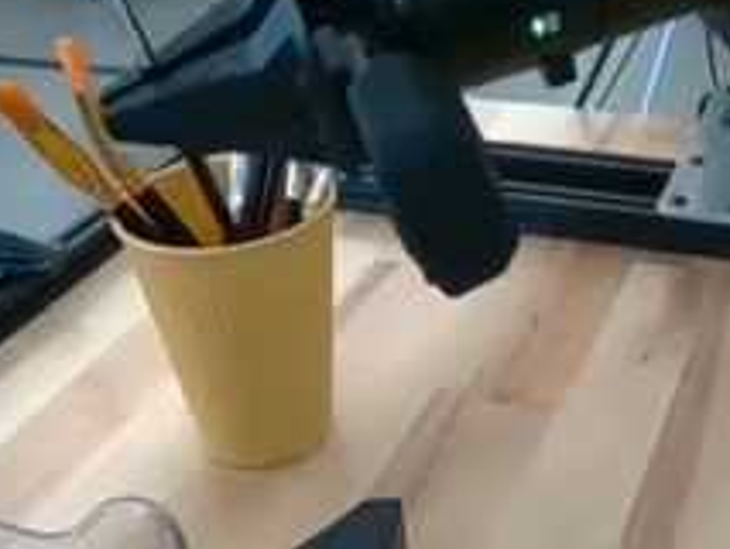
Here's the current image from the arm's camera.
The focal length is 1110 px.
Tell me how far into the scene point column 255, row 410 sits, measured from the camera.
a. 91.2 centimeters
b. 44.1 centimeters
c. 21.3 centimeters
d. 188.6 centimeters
b.
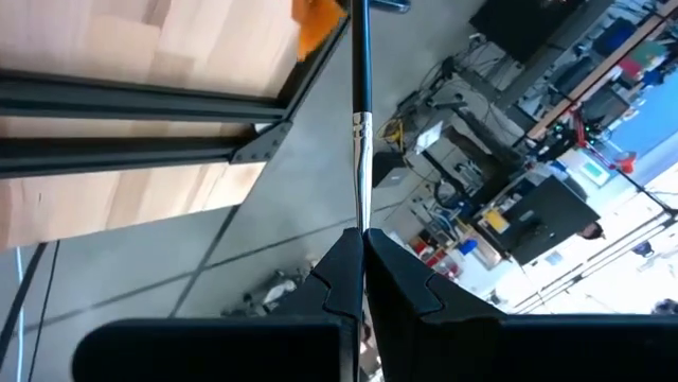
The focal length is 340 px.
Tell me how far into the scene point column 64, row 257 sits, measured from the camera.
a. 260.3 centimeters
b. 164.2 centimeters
b.
